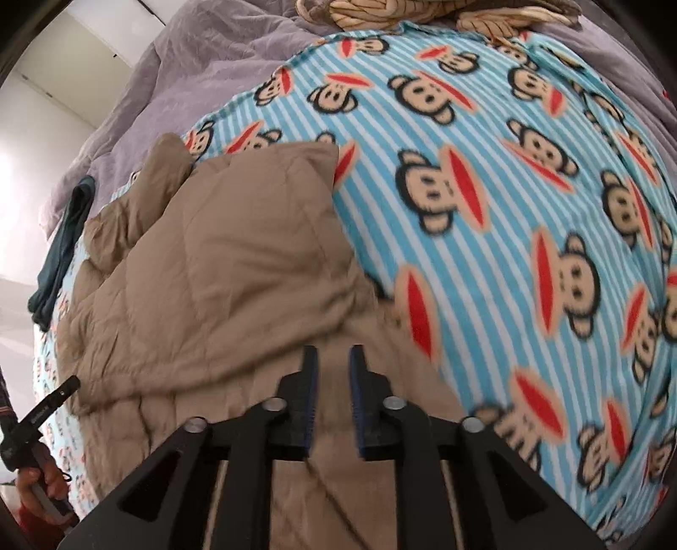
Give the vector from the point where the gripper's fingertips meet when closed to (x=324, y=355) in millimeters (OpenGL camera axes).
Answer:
(-5, -2, -15)

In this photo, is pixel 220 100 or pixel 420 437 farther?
pixel 220 100

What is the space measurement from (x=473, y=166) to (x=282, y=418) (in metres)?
0.22

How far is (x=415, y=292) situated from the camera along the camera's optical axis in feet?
0.55

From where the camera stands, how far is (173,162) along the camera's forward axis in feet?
0.76

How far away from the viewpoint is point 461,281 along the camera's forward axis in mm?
159

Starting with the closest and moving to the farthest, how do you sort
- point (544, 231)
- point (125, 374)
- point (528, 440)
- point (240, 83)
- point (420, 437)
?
1. point (420, 437)
2. point (528, 440)
3. point (544, 231)
4. point (125, 374)
5. point (240, 83)

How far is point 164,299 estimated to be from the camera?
0.17 meters

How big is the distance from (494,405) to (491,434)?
102 millimetres

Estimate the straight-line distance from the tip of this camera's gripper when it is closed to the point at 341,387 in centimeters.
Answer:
2.2

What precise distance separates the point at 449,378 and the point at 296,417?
4.51 inches

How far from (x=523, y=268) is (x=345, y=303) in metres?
0.13

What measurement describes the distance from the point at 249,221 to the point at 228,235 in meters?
0.02

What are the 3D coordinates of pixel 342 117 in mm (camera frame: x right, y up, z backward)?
(12, 177, -227)

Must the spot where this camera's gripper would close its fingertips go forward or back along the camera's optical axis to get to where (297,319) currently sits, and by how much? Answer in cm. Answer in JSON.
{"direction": "forward", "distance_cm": 2.5}

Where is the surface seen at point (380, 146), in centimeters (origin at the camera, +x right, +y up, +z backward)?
(4.4, 12.5, -20.2)

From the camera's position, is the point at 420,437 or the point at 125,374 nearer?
the point at 420,437

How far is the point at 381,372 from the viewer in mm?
136

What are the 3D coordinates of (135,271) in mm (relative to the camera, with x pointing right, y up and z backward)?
(-188, 15, -197)

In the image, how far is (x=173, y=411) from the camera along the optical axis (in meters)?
0.17

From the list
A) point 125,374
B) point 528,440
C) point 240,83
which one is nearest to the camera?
point 528,440

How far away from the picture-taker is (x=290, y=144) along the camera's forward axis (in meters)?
0.19

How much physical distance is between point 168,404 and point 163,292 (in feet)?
0.33

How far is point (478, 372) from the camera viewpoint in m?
0.14

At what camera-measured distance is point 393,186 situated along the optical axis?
0.621 feet

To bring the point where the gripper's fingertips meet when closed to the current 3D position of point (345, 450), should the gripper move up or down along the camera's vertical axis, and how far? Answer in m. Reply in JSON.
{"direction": "down", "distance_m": 0.058}

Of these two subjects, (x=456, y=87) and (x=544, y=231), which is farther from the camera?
(x=456, y=87)
